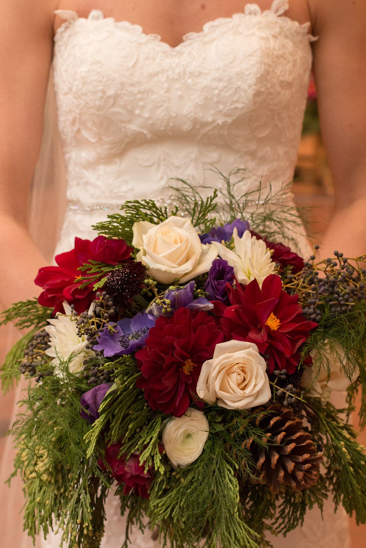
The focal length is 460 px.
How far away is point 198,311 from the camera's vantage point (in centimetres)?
59

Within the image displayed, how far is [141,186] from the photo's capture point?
1065 mm

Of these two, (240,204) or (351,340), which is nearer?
(351,340)

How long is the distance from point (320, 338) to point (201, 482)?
0.78 feet

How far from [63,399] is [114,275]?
0.58 ft

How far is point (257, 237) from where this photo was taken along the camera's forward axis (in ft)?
2.37

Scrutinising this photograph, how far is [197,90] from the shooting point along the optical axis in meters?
1.01

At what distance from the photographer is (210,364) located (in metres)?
0.56

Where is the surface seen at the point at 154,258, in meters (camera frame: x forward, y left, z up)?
(0.60, 0.04, 0.02)

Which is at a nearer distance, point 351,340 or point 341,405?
point 351,340

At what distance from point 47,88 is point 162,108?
29 centimetres

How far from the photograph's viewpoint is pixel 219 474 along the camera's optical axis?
1.82ft

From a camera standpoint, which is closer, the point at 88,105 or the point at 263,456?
the point at 263,456

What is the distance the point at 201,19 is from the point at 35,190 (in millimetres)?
593

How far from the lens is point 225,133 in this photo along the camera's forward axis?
41.0 inches

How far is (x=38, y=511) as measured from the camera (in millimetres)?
617

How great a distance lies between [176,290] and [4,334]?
806mm

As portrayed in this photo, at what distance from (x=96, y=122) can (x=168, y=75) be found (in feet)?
0.62

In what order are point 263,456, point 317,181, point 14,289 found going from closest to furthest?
point 263,456 → point 14,289 → point 317,181

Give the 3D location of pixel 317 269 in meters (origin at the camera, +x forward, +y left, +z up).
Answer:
(0.65, -0.19, 0.01)

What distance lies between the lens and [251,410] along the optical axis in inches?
23.0

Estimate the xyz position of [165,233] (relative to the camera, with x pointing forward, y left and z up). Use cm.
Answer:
(63, 2, 6)

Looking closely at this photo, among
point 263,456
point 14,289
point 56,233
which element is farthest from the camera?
point 56,233
